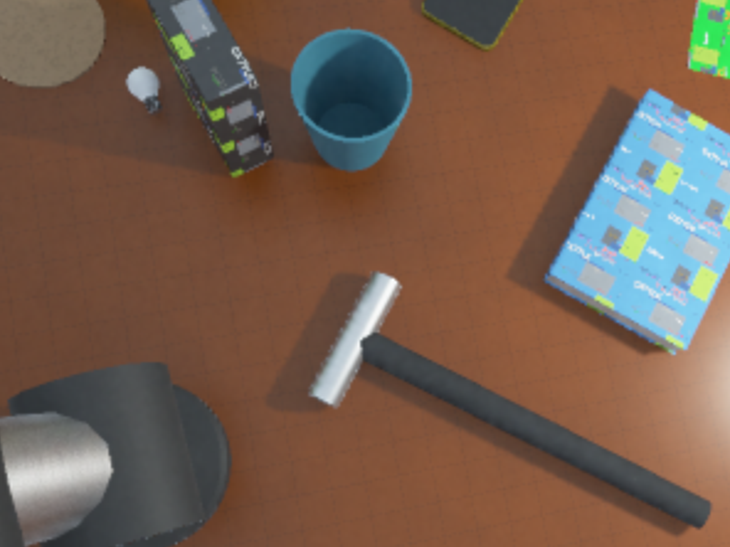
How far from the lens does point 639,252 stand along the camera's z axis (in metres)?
0.802

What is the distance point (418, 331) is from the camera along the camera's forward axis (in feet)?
2.674

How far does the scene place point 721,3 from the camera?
34.77 inches

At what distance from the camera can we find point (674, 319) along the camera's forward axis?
79.1 centimetres

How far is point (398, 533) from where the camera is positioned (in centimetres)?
78.1

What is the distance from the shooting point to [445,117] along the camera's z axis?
85.4 centimetres

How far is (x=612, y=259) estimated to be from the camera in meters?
0.800
